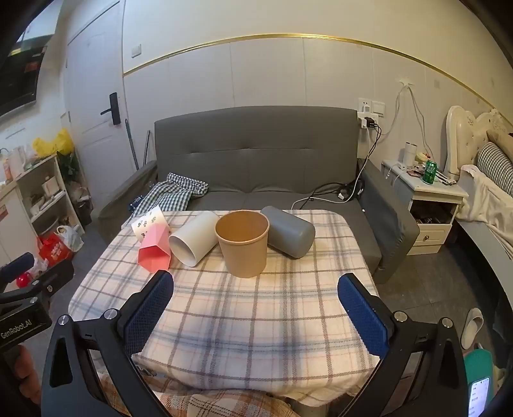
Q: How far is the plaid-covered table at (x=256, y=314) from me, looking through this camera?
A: Approximately 26.2 centimeters
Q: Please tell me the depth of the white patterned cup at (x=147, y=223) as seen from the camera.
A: Approximately 38.8 centimeters
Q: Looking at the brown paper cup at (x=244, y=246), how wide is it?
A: Approximately 7.2 centimeters
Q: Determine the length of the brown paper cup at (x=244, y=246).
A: Approximately 11.7 centimeters
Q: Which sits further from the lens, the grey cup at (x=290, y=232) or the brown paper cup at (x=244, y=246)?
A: The grey cup
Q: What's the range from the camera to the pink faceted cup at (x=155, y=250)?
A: Approximately 33.8 centimeters
